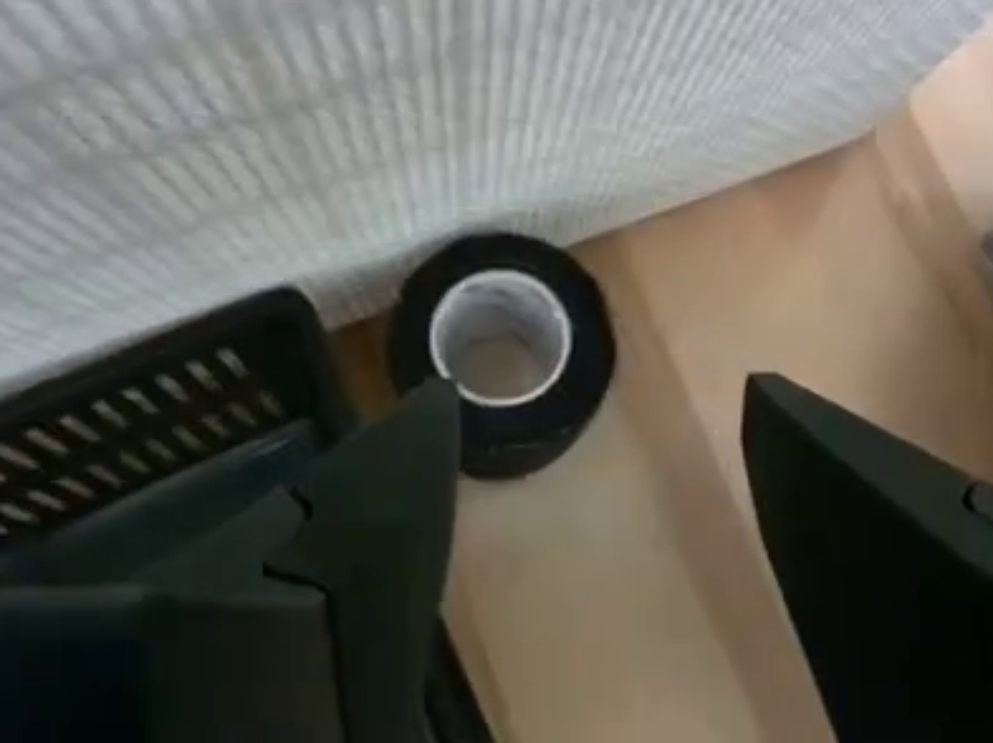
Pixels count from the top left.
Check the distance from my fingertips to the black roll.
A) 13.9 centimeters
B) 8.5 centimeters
B) 8.5 centimeters
